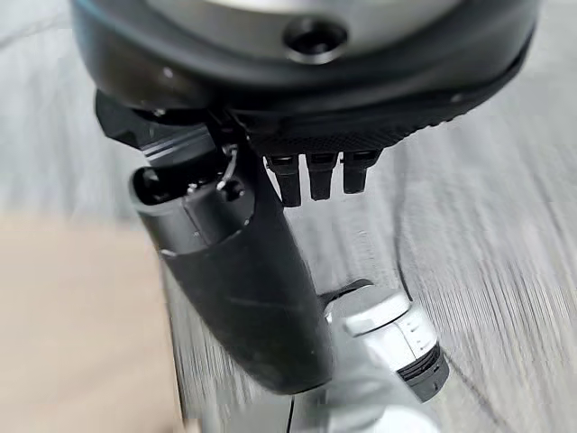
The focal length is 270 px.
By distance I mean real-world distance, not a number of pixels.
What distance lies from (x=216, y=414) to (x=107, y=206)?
0.54 m

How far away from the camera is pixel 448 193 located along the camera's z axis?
568mm

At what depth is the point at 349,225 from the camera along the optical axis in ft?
1.92

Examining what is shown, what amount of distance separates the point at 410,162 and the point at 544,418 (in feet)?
1.78

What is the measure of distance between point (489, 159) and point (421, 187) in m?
0.15

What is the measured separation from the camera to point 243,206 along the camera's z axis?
6.7cm

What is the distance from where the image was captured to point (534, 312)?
1.705 feet

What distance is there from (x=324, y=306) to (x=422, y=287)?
0.658ft

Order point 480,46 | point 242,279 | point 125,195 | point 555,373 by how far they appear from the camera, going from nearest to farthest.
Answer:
point 480,46 < point 242,279 < point 555,373 < point 125,195

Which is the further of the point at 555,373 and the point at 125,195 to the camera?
the point at 125,195

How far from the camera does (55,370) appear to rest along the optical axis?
0.36m

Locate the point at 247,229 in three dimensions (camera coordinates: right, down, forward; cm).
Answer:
(-1.0, 0.1, 6.9)

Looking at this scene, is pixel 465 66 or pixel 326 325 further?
pixel 326 325

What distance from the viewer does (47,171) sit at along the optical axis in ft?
2.35

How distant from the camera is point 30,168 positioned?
72.5cm

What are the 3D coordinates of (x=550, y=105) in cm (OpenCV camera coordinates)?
(54.6, -25.0, 56.3)

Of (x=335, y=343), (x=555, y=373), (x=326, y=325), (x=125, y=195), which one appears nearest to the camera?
(x=326, y=325)

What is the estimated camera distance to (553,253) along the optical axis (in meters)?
0.53

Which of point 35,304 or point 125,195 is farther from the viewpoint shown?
point 125,195

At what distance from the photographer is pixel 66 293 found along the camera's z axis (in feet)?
1.33

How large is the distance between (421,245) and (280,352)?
54.7 centimetres

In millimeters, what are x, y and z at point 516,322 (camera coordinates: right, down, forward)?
(435, 184, 522)
